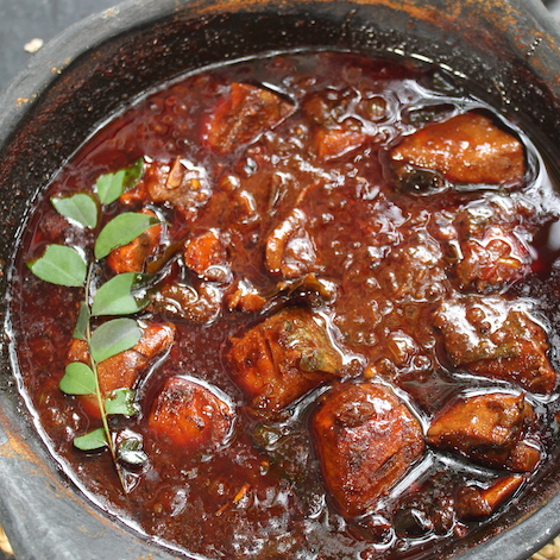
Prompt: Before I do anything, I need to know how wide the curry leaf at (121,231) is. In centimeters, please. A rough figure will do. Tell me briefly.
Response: Edge to edge, the curry leaf at (121,231) spans 1cm.

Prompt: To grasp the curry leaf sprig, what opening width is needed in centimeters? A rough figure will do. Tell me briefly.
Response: The true width of the curry leaf sprig is 4cm.

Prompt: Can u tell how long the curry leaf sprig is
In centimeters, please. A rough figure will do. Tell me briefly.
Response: The longest measurement of the curry leaf sprig is around 11cm.

